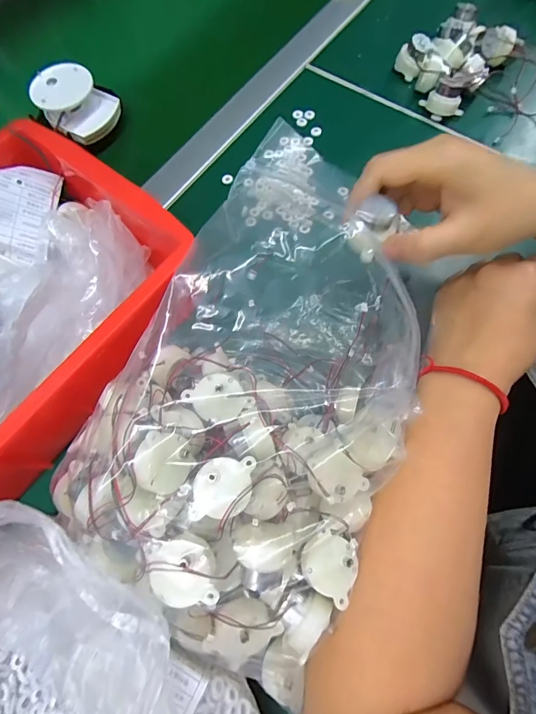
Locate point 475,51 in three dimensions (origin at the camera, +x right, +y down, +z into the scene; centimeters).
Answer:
(21.4, -31.6, 38.0)

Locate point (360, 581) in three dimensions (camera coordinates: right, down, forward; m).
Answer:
(0.054, 0.131, 0.215)

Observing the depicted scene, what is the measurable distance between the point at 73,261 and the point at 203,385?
0.17 m

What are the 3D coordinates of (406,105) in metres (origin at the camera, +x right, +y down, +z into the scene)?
(0.149, -0.269, 0.394)

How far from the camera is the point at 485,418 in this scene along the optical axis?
244 millimetres

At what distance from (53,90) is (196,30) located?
62.6 cm

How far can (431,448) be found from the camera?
238mm

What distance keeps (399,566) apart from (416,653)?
40mm

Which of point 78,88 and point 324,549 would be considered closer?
point 324,549

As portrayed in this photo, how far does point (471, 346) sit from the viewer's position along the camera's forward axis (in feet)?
0.86

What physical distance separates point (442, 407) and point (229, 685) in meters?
0.22

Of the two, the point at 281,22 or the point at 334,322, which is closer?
the point at 334,322

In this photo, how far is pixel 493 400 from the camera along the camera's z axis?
0.25 m

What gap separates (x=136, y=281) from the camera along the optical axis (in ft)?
1.05

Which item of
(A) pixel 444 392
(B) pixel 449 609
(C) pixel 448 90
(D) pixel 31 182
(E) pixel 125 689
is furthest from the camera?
(C) pixel 448 90

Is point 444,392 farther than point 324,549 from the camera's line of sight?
Yes

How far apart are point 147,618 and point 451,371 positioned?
23.3 centimetres

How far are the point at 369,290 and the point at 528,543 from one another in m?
0.21

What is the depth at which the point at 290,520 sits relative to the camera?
0.735 ft

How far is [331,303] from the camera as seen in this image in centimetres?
31.9

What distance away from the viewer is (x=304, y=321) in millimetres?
318

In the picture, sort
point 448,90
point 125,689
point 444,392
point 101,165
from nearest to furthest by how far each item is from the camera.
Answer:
point 125,689 → point 444,392 → point 101,165 → point 448,90

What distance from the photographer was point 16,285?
28.3cm
